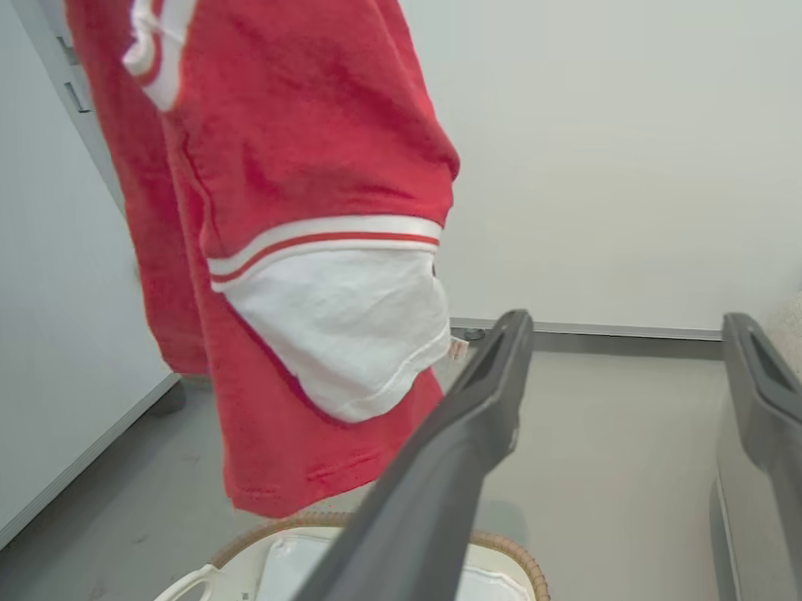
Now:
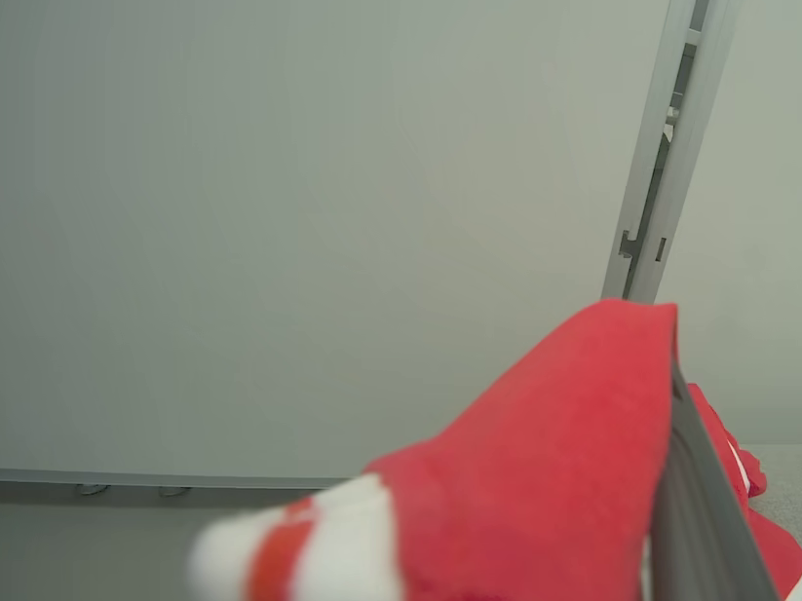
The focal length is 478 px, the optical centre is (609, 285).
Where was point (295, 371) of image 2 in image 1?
[564, 228]
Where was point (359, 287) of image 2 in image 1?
[614, 143]
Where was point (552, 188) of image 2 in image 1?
out of view
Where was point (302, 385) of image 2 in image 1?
[570, 240]
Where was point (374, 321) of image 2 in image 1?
[628, 177]
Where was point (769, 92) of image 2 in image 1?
out of view
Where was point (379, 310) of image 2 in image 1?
[632, 165]
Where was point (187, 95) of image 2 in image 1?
out of view
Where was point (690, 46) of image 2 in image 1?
out of view
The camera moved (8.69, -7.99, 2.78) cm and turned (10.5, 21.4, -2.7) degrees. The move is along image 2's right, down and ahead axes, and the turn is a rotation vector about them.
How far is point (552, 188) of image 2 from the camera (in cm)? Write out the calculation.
Same point in image 1: out of view, so can't triangulate
Estimated depth ≈ 60.5 cm
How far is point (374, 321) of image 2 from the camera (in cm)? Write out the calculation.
Same point in image 1: (628, 177)
Lens distortion: small
Without the rotation = (628, 177) rotated by (-10.5, -21.4, 2.7) degrees = (448, 261)
Disparity in x = 448 - 374 = 74 px
Pixels from centre = 448 - 609 = -161 px
Depth = (focal length × move right - pixels from centre × move ahead) / disparity = (478 × 8.69 - (-161) × 2.78) / 74 = (4153.82 - (-447.58)) / 74 = 4601.4 / 74 = 62.2 cm
